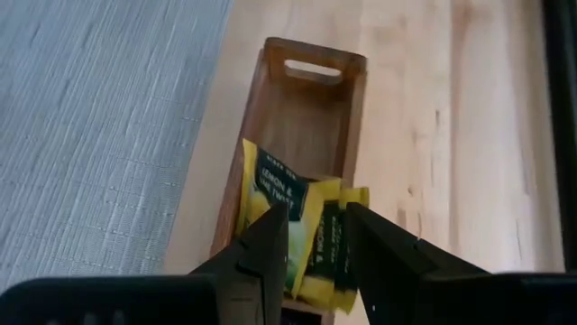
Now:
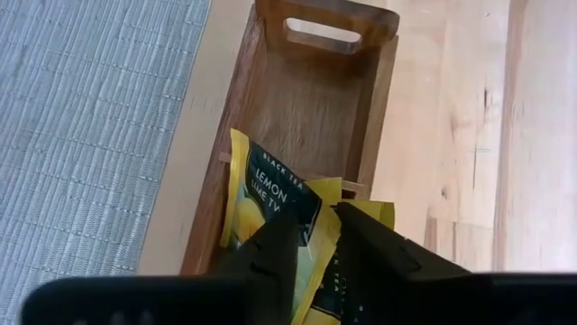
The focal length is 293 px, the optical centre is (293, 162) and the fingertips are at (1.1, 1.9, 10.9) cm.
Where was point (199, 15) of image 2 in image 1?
[212, 53]
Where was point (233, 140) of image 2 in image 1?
[245, 147]
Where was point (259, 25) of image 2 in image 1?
[265, 64]
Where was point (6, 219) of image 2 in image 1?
[51, 222]
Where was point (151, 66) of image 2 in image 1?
[173, 94]
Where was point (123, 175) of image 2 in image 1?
[152, 182]
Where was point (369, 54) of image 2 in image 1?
[346, 85]
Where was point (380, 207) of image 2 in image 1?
[360, 192]
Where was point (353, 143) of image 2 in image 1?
[338, 150]
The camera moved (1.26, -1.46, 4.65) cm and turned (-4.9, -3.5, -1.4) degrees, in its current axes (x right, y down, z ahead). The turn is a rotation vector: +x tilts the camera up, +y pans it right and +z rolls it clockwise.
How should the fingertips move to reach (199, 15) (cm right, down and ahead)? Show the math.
Match in image 1: (212, 53)
Lens distortion: small
With the camera's turn undone = (212, 53) rotated by (4.9, 3.5, 1.4) degrees = (231, 24)
Parallax in x = 231 − 199 = 32 px
Pixels from centre = 231 − 293 = -62 px
Depth = (focal length × move right − pixels from centre × move ahead) ÷ parallax = (293 × 1.26 − (-62) × 4.65) ÷ 32 = (369.18 − (-288.3)) ÷ 32 = 657.48 ÷ 32 = 20.5 cm
Right of the camera ≈ -6.7 cm
Down from the camera ≈ -10.4 cm
Offset = (right, down, depth) − fingertips = (-6.7, -10.4, 20.5) − (1.1, 1.9, 10.9) = (-7.8, -12.3, 9.6) cm
If I closed now, would that point be between the fingertips? no
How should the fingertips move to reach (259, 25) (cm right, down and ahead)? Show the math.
Match in image 1: (265, 64)
Lens distortion: small
With the camera's turn undone = (265, 64) rotated by (4.9, 3.5, 1.4) degrees = (285, 35)
Parallax in x = 285 − 259 = 26 px
Pixels from centre = 285 − 293 = -8 px
Depth = (focal length × move right − pixels from centre × move ahead) ÷ parallax = (293 × 1.26 − (-8) × 4.65) ÷ 26 = (369.18 − (-37.2)) ÷ 26 = 406.38 ÷ 26 = 15.6 cm
Right of the camera = (x − centre x) × depth ÷ focal length = (259 − 293) × 15.6 ÷ 293 = -1.8 cm
Down from the camera = (y − centre y) × depth ÷ focal length = (25 − 162) × 15.6 ÷ 293 = -7.3 cm
Offset = (right, down, depth) − fingertips = (-1.8, -7.3, 15.6) − (1.1, 1.9, 10.9) = (-2.9, -9.2, 4.7) cm
If I closed now, would that point be between the fingertips? no
